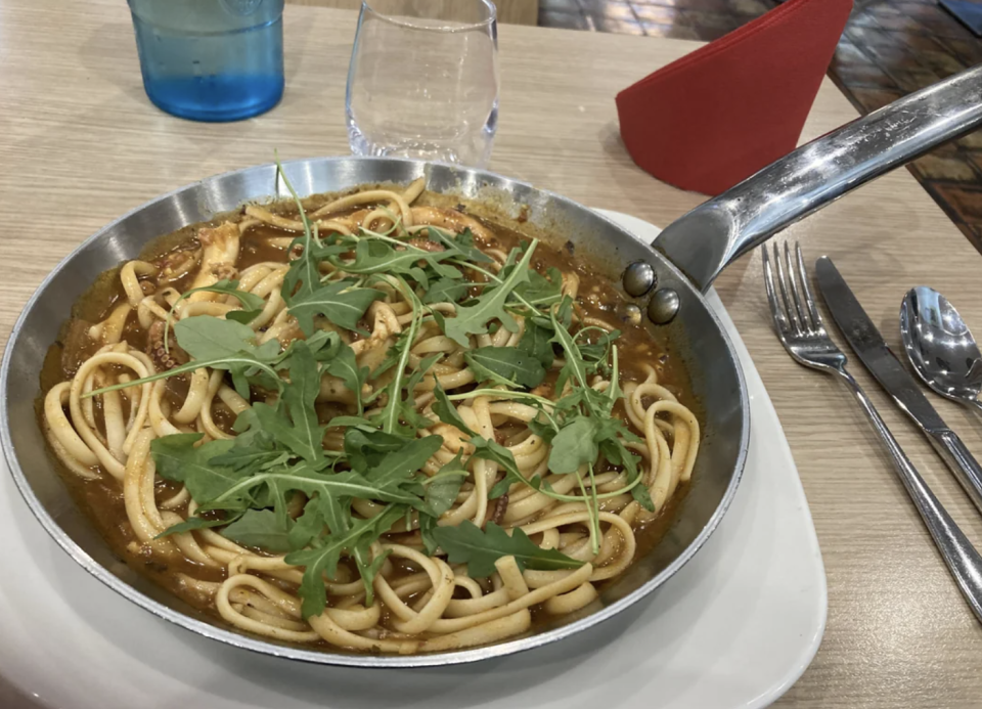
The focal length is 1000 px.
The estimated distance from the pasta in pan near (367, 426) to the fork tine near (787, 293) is 21.0 centimeters.
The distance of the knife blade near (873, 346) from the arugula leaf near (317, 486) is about 24.3 centimeters.
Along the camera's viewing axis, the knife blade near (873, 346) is 40.7 centimeters out.
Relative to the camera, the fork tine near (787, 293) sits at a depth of 42.4 centimeters.
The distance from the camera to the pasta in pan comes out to 30.2 centimeters.
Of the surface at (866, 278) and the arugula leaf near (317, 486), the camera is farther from the surface at (866, 278).
